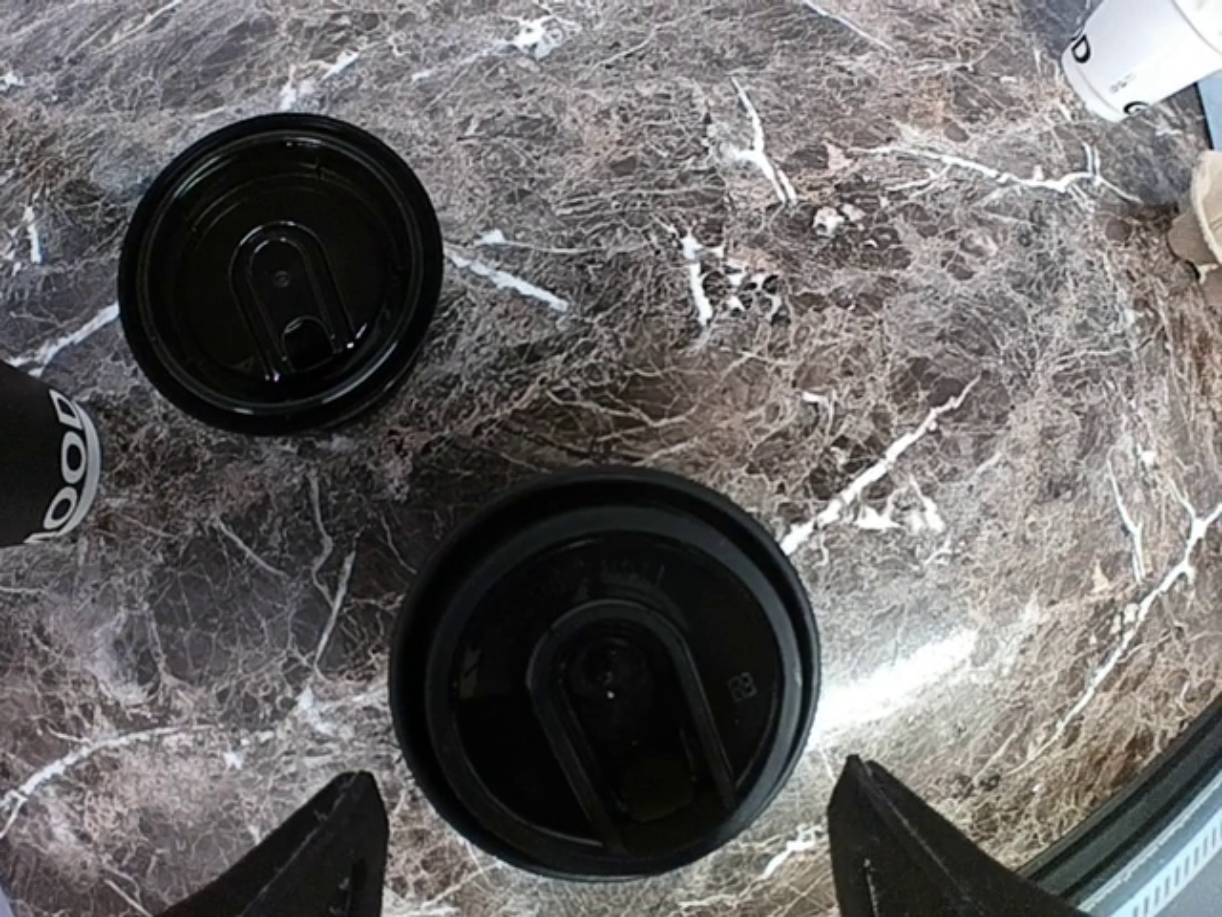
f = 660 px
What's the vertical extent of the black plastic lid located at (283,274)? approx. 9.8 cm
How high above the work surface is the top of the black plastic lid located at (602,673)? approx. 12.2 cm
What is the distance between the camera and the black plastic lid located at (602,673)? approx. 11.5 cm
